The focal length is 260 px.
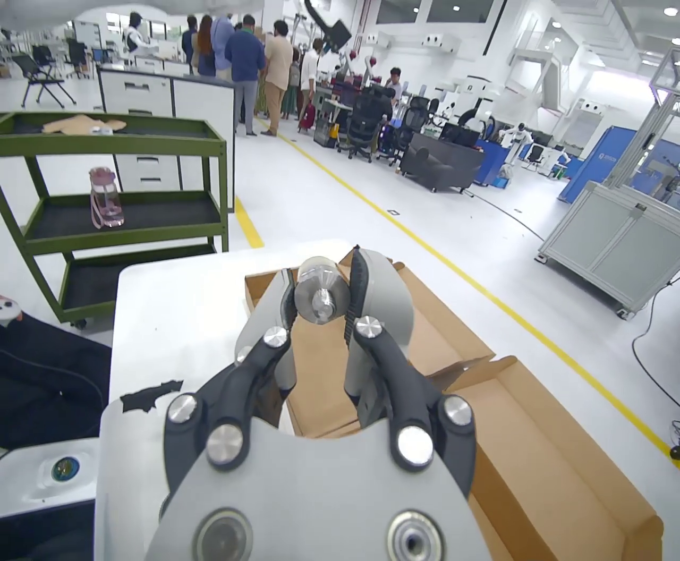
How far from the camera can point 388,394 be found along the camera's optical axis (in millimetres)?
72

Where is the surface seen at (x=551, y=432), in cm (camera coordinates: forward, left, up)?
(42.1, -39.7, -28.9)

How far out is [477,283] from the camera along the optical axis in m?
1.931

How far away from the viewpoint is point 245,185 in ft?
8.130

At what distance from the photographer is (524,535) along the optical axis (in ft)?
0.903

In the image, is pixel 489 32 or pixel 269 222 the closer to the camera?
pixel 269 222

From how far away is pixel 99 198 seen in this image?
2.952ft

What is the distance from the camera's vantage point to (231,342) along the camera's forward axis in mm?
469

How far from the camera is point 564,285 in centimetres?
222.1

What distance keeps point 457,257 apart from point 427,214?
824 mm

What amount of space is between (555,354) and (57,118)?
2.681 meters

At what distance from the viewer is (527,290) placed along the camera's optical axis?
2.008 m

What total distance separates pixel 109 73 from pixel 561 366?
3002mm

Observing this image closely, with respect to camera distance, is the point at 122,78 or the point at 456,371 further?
the point at 122,78

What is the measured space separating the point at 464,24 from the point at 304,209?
18.521 ft

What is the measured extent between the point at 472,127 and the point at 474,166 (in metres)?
0.532

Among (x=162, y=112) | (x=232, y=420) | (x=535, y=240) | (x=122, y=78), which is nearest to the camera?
(x=232, y=420)

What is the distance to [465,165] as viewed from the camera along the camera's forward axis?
345.7cm

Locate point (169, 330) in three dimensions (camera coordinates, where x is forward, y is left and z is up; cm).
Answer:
(46.7, 29.9, -11.1)

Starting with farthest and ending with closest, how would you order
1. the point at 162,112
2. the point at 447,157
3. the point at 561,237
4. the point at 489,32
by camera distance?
the point at 489,32
the point at 447,157
the point at 561,237
the point at 162,112

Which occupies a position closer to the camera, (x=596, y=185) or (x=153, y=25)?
(x=596, y=185)

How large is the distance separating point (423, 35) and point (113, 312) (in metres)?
7.165

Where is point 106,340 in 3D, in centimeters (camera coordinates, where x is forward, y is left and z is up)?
(100.7, 91.8, -28.5)
